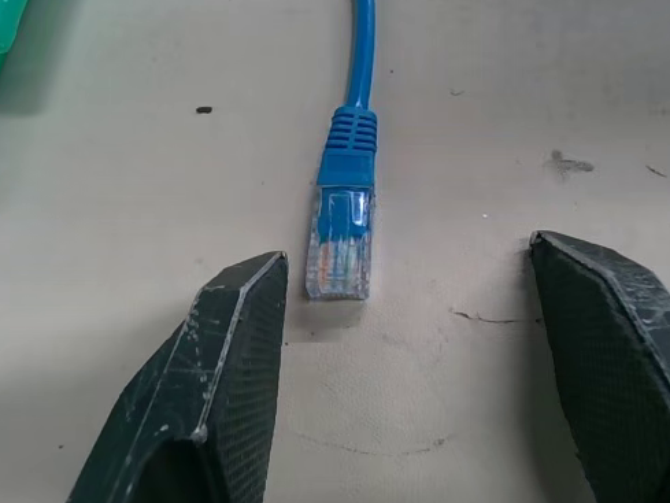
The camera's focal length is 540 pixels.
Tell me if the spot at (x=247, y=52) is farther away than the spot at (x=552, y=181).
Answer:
yep
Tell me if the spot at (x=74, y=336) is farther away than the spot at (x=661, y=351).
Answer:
yep
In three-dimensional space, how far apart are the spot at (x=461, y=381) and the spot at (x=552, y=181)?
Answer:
4.5 centimetres
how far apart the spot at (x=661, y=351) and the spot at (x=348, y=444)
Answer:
5.1 centimetres
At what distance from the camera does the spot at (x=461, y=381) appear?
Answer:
9.3 centimetres
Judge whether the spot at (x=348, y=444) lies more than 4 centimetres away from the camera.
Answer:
yep
